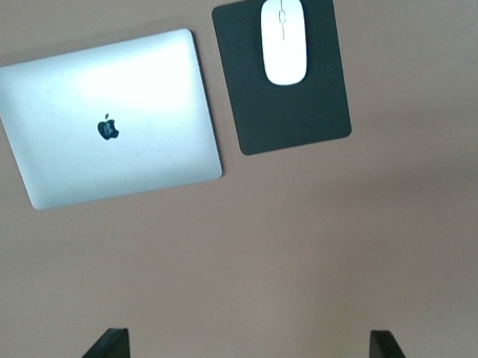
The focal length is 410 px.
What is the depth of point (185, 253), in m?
0.65
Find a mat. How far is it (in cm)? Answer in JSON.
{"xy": [293, 110], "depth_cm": 58.6}
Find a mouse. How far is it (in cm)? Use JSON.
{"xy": [283, 40], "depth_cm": 54.0}
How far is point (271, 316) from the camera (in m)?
0.68
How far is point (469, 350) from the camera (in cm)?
68.7
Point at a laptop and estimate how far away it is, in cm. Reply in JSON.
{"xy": [108, 119], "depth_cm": 58.9}
